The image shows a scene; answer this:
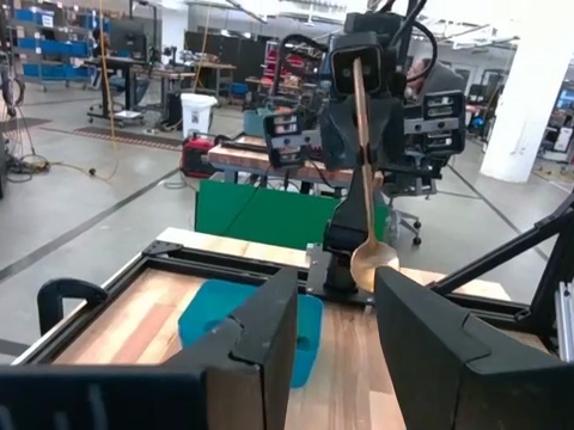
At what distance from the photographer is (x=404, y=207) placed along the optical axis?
3827 millimetres

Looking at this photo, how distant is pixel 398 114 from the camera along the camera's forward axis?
33.9 cm

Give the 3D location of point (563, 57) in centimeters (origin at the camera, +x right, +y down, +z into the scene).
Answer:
(324.6, -184.4, 436.5)

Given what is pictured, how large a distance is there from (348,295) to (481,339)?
65.4 centimetres

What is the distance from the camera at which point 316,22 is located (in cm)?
501.8

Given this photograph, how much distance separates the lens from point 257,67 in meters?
5.237

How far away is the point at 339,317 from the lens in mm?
664

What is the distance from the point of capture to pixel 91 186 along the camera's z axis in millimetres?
3659

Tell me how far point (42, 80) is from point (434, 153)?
6723 millimetres

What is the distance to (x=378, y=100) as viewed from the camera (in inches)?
13.47

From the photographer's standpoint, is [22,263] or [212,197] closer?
[212,197]

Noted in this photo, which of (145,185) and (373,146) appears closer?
(373,146)

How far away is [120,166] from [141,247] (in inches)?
78.21

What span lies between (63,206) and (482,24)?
506.6cm

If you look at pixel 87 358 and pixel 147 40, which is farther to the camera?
pixel 147 40

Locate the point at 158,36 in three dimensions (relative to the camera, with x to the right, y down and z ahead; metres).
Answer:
(-1.714, -2.393, 5.249)

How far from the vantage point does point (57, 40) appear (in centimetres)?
538.4

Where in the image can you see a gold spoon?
(374, 259)
